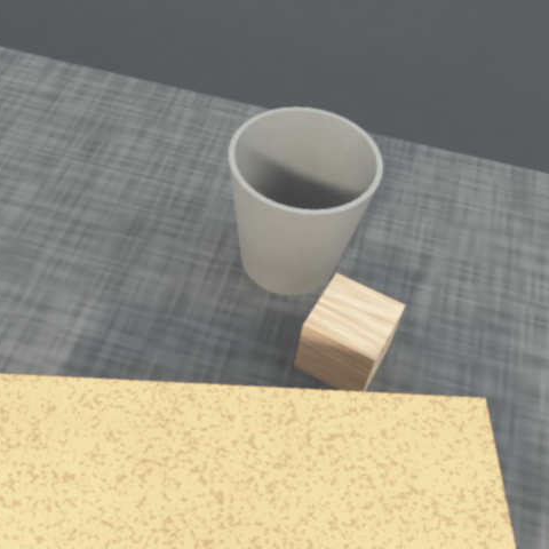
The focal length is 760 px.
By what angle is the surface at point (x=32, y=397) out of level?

~0°

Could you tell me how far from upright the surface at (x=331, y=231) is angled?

~9°

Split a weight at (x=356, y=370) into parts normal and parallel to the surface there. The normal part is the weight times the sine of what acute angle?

~0°

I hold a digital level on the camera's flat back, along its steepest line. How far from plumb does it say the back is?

~51°

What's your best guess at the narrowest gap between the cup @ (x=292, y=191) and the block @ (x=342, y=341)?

~12mm

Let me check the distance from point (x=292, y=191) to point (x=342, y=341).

~118mm

